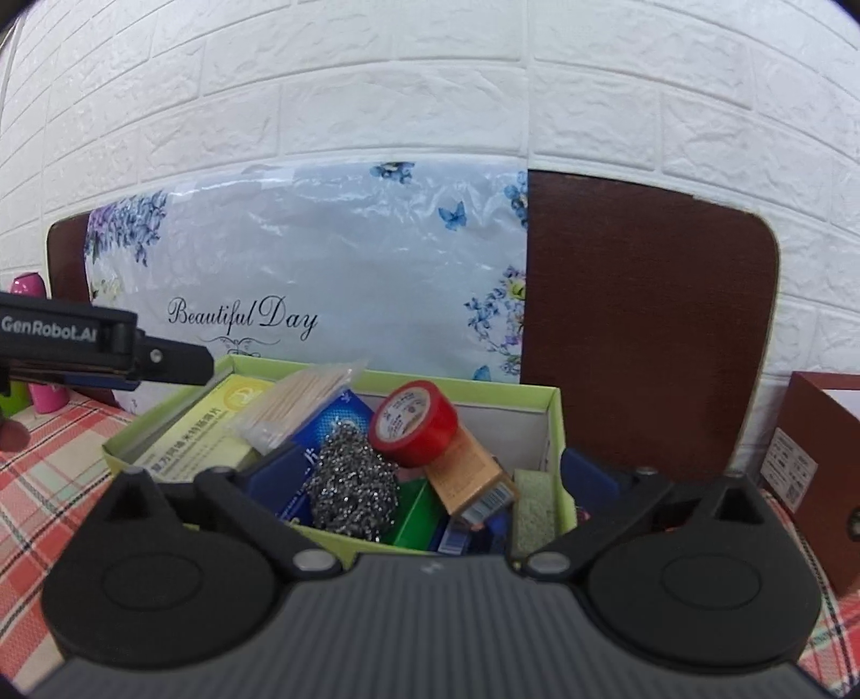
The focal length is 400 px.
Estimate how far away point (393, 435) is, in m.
0.203
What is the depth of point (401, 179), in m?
0.260
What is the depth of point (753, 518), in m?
0.061
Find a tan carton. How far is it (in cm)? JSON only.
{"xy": [471, 479], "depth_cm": 17.6}
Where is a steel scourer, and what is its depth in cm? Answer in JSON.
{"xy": [350, 487], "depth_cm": 17.8}
